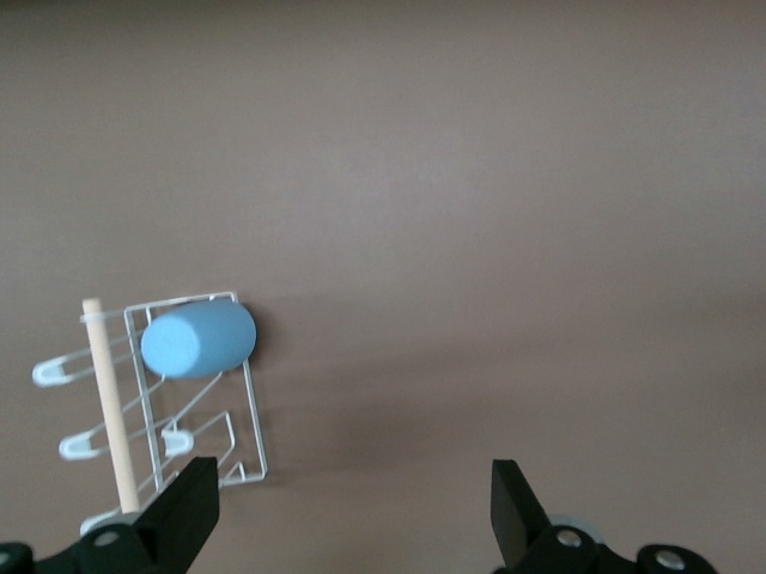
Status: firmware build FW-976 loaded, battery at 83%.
Input: State the lateral offset of the cup near (x=198, y=340) with respect to the gripper tips. (in inches) Round it. Number only. Count right as positive.
Output: -6
Input: Project the fingertip-to-cup near (x=198, y=340) vector onto the approach axis: how long is it (inches)? Round it. Number only.
Output: 9
Input: How far sideways must you move the gripper to be aligned with the rack near (x=250, y=419) (inches)? Round it. Number only. Count right as positive.
Output: -6
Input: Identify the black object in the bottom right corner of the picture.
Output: It is one of the gripper's black fingers.
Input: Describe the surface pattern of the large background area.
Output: It is a plain greyish-brown with no printed pattern, just soft shadows and a faint sheen.
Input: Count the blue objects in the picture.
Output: There is one blue object.
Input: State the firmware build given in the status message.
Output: FW-976
